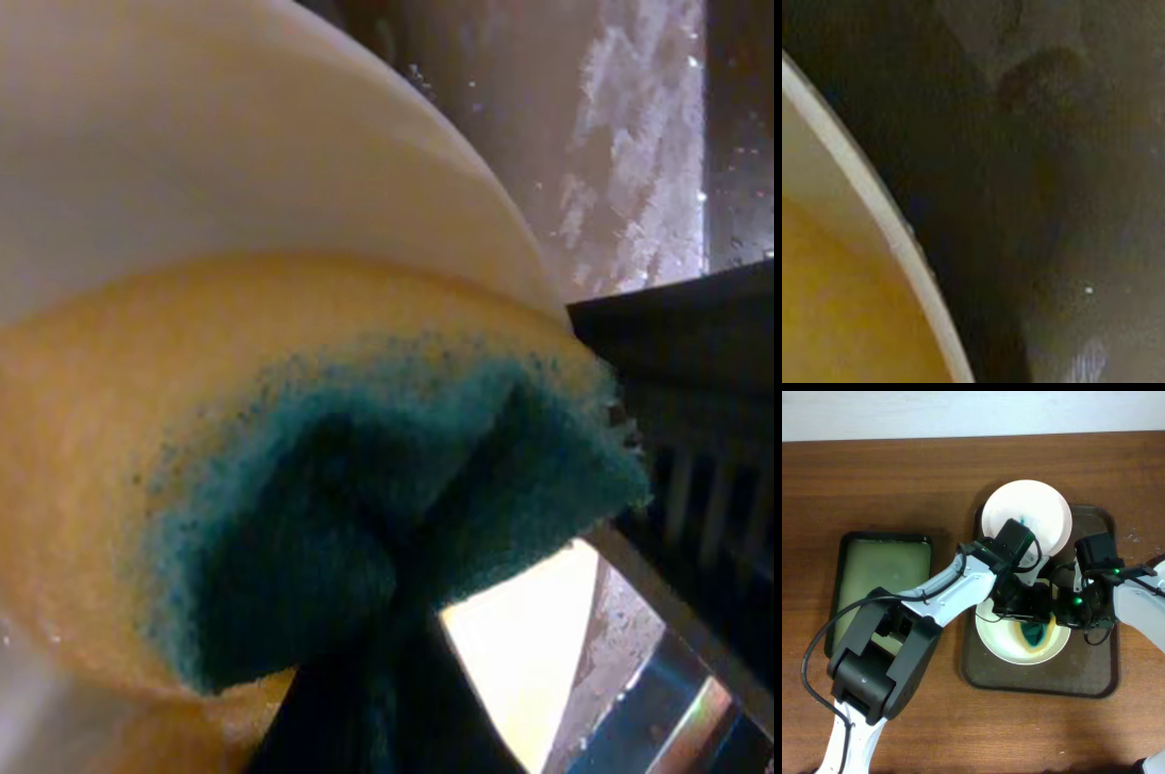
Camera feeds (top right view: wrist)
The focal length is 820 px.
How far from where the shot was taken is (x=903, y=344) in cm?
8.5

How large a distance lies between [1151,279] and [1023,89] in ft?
0.086

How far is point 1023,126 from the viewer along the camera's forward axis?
0.296 ft

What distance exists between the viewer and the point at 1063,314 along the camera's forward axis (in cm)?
9.7

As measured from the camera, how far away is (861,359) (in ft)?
0.272

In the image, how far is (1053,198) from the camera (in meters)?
0.092

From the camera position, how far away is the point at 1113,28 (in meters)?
0.085

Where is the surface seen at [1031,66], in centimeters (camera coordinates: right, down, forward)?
(0.6, -1.4, 8.8)

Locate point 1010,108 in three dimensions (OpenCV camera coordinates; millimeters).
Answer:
(4, -9, 90)

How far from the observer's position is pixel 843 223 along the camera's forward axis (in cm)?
8.8

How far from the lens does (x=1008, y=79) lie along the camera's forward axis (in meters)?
0.089

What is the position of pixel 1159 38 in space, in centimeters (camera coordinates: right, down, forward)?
(1.9, -1.6, 8.4)

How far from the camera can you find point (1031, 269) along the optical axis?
0.314 feet

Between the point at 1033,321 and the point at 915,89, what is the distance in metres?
0.031
